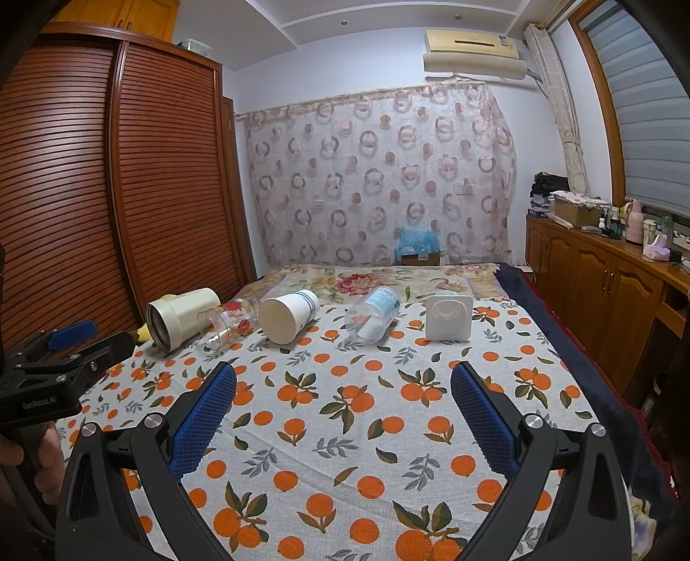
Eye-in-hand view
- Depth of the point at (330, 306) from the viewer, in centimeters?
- 49.1 cm
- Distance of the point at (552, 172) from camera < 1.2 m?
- no
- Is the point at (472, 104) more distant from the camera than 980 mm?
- yes
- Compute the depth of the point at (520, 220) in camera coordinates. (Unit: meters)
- 1.851 m
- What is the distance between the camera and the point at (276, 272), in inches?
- 62.6 in
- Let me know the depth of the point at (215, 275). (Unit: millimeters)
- 1266 mm
